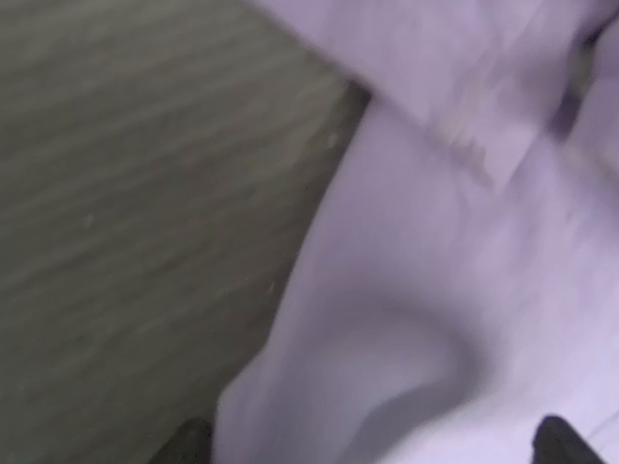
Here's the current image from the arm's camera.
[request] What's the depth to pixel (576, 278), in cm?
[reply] Roughly 10.8 centimetres
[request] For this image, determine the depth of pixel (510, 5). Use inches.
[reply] Roughly 3.2 inches
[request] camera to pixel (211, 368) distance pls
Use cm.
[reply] Roughly 10.5 centimetres
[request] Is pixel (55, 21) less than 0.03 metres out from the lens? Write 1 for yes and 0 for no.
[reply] 0
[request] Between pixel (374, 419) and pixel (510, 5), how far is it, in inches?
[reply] Roughly 3.3 inches
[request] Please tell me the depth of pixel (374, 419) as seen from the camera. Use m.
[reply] Roughly 0.110 metres
